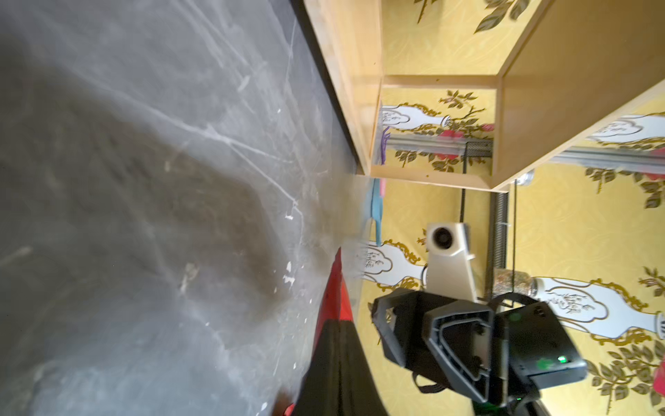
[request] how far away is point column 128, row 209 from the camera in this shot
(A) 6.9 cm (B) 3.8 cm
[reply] A
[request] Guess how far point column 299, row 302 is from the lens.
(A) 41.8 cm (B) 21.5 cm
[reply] B
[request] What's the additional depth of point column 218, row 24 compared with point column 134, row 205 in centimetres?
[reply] 2.1 cm
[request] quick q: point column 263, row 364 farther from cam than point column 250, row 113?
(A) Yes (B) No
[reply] A
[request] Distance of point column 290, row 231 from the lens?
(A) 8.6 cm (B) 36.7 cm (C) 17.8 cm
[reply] C
